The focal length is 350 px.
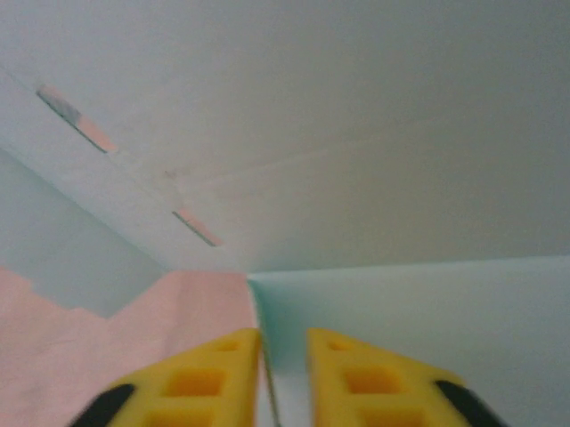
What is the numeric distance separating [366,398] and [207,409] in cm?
2.6

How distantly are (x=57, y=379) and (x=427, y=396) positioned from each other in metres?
0.32

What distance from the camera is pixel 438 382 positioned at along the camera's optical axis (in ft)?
0.20

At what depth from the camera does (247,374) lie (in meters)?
0.07

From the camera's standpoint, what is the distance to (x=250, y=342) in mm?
80

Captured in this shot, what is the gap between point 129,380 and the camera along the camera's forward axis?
6.5cm

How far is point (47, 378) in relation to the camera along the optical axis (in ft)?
0.96

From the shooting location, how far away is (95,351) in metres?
0.26

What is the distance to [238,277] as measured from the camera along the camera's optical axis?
0.20m

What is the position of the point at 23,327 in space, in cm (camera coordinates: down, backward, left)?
(11.3, -34.5, 25.6)

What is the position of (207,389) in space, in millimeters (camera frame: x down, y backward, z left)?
(36, -72, 15)

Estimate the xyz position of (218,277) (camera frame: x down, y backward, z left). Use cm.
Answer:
(3.8, -21.1, 3.7)

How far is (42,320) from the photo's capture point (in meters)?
0.33

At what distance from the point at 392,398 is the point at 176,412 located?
0.118 ft

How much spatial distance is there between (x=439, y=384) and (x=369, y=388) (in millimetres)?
15

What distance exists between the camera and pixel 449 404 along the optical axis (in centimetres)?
5.6
